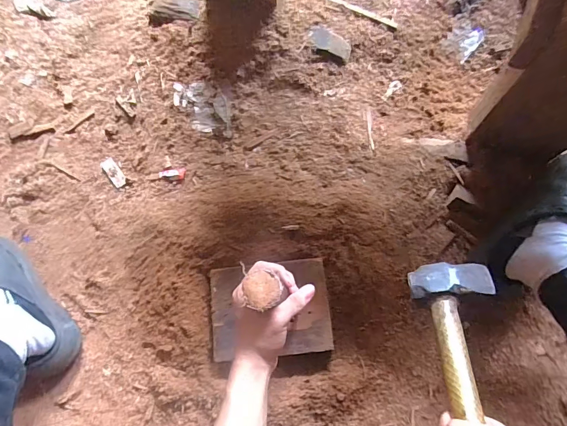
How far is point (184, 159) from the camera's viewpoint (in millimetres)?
698

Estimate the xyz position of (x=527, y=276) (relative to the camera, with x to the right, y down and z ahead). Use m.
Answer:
(0.333, 0.087, 0.521)

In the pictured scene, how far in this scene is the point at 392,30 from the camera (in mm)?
783

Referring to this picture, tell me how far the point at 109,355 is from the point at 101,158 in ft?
1.174

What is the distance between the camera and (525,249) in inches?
20.75

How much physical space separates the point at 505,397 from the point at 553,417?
2.50 inches

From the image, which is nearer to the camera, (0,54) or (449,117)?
(449,117)

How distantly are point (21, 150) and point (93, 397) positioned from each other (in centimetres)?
48.5

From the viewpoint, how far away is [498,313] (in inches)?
23.89

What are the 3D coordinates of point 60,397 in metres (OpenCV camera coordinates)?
(-0.351, 0.290, 0.599)

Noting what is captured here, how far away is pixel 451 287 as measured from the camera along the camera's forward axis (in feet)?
1.411

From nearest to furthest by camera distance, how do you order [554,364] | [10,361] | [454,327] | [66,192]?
[454,327], [10,361], [554,364], [66,192]

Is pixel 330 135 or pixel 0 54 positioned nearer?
pixel 330 135

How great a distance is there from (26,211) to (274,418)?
22.18 inches

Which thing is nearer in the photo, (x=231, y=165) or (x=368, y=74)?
(x=231, y=165)

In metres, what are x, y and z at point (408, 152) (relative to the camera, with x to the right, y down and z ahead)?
(0.222, -0.108, 0.678)

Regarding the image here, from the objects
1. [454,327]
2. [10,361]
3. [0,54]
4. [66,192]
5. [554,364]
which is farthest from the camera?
[0,54]

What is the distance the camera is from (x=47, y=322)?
1.885ft

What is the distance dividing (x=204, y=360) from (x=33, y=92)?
0.642 metres

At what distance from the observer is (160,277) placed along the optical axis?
0.620 m

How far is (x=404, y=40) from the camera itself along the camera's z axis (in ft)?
2.575

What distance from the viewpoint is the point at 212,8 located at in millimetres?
729

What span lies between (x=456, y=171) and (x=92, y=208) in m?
0.645
